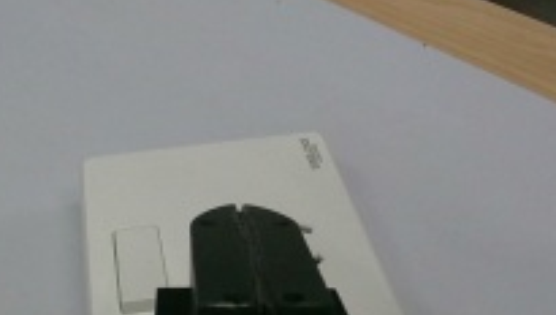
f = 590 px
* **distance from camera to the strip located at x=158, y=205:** 18.2 cm
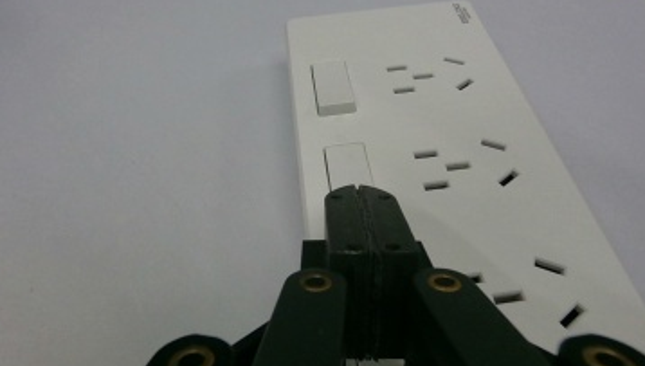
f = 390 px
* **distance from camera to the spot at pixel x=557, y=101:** 17.4 cm
